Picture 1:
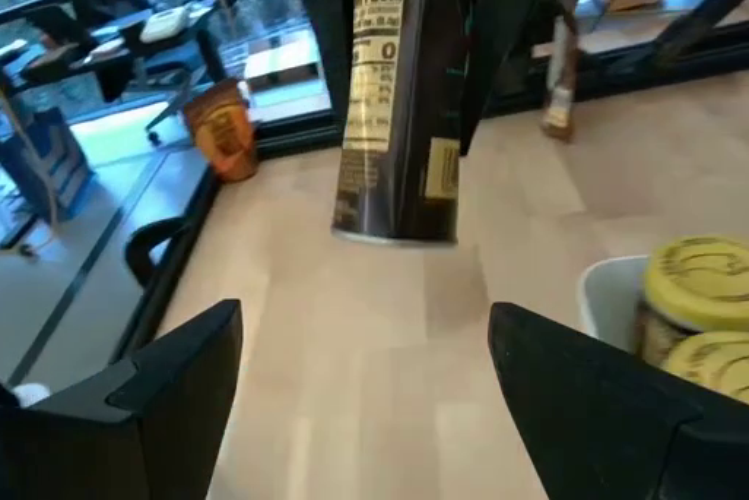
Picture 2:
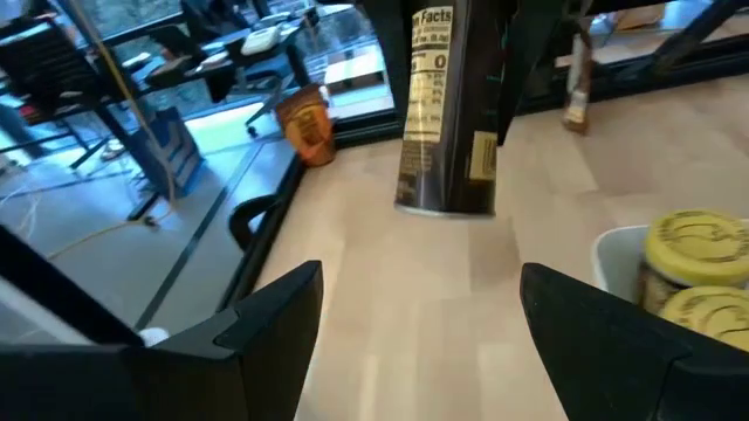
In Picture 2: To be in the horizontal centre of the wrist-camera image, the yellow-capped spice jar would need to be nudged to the left.
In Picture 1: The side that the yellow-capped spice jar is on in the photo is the right.
